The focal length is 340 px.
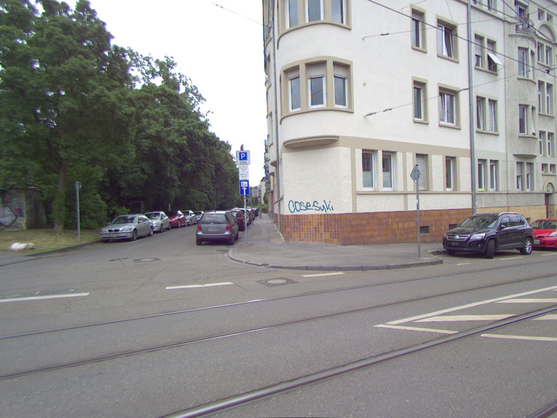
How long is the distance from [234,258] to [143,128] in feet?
72.4

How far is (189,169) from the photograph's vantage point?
39132 mm

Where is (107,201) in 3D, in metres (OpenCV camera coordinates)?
(-13.56, -0.55, 28.27)

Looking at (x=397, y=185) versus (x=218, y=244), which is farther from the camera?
(x=218, y=244)

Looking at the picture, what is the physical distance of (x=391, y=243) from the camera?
14059 mm

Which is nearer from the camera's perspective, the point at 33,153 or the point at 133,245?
the point at 133,245

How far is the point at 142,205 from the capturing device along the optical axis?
34.3 meters

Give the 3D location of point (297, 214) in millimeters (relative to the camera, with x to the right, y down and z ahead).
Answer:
(849, 212, 14691)

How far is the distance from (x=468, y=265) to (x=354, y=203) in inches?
213

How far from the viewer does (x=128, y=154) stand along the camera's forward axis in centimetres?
1900

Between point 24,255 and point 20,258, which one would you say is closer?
point 20,258

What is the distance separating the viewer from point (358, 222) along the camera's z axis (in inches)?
560

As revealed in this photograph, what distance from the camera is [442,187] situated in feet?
54.9

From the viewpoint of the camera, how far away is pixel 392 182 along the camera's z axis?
15464 millimetres

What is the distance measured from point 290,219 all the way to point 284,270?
5499 mm

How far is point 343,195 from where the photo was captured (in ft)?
45.6

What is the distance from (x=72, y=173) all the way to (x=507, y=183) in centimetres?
2704

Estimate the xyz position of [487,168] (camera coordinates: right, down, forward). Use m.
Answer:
(12.43, -2.31, 19.62)

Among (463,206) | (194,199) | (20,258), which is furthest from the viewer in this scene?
(194,199)

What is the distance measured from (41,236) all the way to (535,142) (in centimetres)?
2909

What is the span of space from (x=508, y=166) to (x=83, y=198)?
88.6ft

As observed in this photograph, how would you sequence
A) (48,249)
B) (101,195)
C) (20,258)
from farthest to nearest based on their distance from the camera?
(101,195)
(48,249)
(20,258)

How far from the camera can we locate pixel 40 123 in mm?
20109
